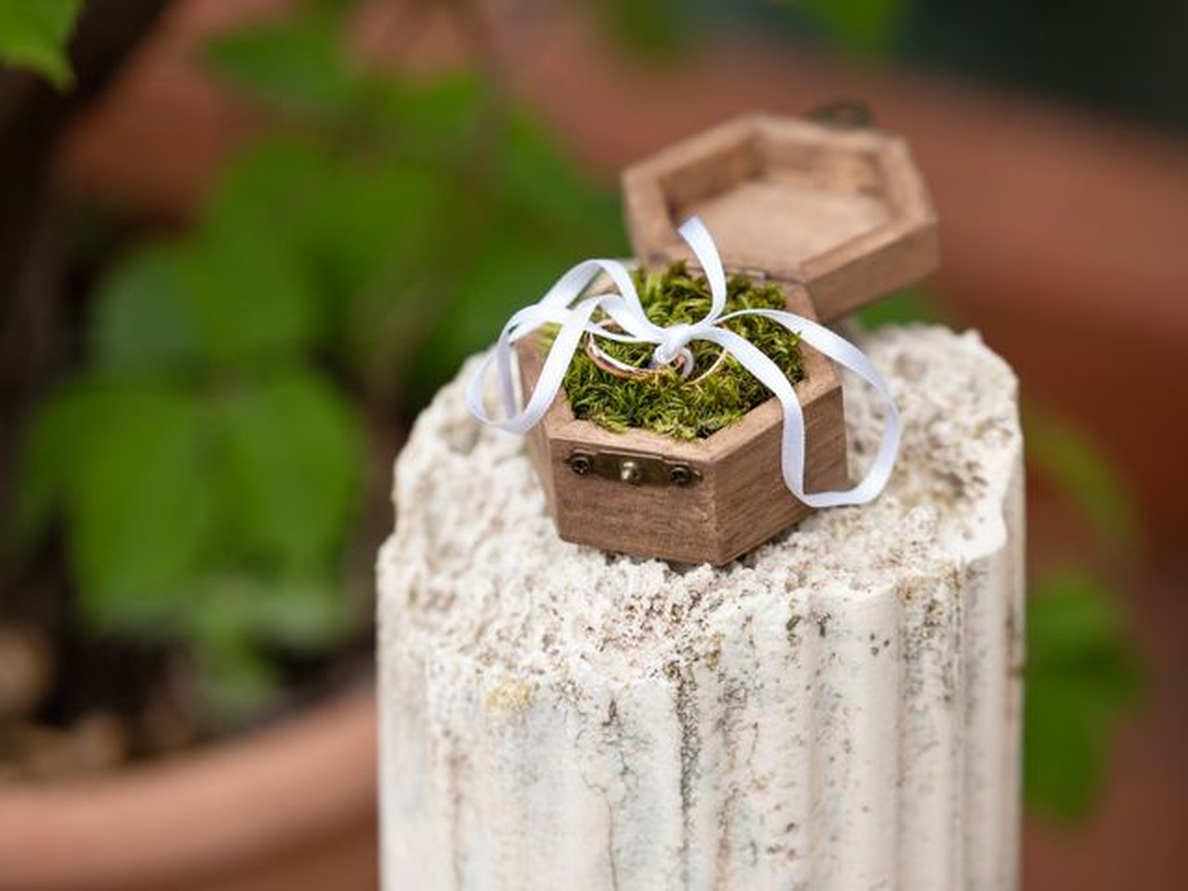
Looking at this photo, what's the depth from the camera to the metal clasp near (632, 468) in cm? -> 61.7cm
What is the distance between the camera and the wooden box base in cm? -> 61.8cm
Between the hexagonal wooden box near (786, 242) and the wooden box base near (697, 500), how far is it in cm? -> 9.4cm
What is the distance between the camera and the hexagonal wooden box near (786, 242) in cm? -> 69.0cm
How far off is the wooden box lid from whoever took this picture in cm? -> 70.8cm
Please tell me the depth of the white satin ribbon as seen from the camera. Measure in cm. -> 62.2cm
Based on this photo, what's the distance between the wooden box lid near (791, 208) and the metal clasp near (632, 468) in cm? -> 11.4cm
